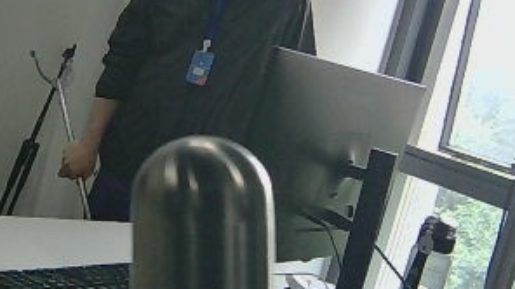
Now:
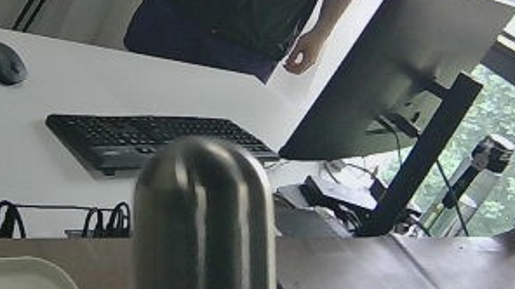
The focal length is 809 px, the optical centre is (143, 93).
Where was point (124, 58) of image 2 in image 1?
[57, 223]
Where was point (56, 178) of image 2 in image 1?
out of view
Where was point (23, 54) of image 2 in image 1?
out of view
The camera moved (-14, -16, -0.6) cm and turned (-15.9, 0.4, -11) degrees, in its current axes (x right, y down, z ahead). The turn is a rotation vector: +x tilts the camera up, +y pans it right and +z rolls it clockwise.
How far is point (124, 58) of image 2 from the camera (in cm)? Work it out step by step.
Match in image 1: (57, 223)
Lens distortion: small
With the camera's turn undone = (57, 223) rotated by (15.9, -0.4, 11) degrees = (50, -21)
Disparity in y = -21 - 58 = -79 px
Pixels from centre = -21 - 93 = -114 px
Depth = (focal length × move down - pixels from centre × move ahead) / disparity = (809 × (-16) - (-114) × (-0.6)) / (-79) = (-12944 - 68.4) / (-79) = -13012.4 / (-79) = 164.7 cm
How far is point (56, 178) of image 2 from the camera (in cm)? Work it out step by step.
Match in image 1: out of view, so can't triangulate
Depth by eye ≈ 110.4 cm
